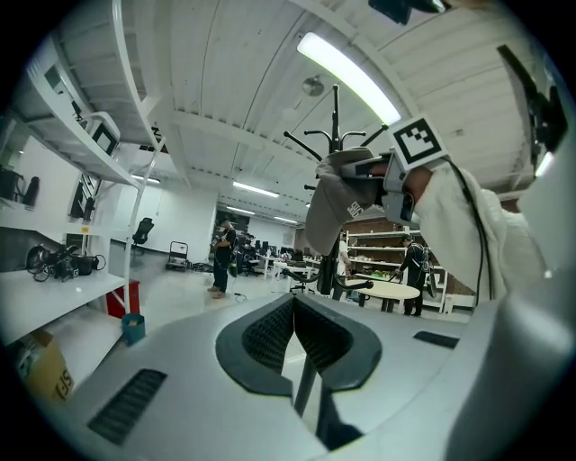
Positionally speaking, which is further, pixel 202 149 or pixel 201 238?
pixel 201 238

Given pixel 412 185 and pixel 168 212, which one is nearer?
pixel 412 185

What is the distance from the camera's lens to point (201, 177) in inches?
130.23

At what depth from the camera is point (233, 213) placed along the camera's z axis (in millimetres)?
4939

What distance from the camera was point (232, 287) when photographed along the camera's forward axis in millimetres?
3014

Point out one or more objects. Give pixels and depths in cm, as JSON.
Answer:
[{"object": "cap", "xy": [338, 203], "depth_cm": 25.4}]

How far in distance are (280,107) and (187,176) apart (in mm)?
3225

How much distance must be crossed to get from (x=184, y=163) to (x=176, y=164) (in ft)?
1.040

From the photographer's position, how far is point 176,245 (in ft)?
10.765

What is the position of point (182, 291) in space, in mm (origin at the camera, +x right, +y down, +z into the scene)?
(-2116, 1222, 2146)

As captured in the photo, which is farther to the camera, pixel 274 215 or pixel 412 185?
pixel 274 215

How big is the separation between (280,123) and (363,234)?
137.73 inches

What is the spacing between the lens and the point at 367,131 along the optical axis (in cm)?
153.0

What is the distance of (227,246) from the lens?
2.492m

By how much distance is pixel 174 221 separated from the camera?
368.8 centimetres

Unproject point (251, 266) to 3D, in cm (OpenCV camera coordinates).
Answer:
(-140.6, 136.3, 488.3)

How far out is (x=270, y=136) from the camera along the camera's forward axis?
74.92 inches

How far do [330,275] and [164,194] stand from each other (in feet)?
17.565
